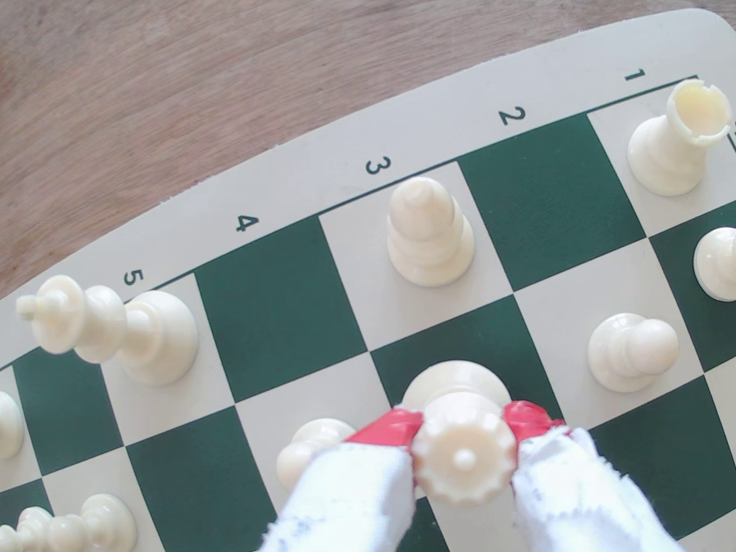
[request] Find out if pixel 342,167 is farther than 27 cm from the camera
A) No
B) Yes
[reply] A
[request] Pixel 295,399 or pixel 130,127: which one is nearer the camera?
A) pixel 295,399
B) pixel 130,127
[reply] A
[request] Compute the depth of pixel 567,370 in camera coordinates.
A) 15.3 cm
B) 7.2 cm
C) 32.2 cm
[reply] A
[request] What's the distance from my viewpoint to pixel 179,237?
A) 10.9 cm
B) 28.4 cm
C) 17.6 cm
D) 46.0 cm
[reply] C
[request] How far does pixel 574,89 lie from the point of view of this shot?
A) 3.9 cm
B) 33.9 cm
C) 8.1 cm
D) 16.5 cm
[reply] D
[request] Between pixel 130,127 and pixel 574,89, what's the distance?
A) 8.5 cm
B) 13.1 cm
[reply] B
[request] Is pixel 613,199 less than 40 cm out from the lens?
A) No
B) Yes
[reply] B
